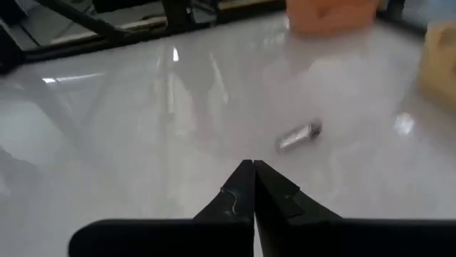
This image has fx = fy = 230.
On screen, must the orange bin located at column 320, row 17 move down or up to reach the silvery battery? down
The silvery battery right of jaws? Yes
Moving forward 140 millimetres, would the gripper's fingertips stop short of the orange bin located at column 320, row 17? Yes
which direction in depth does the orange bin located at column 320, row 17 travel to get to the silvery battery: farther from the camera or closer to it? closer
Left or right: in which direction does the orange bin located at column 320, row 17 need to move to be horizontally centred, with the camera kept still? left
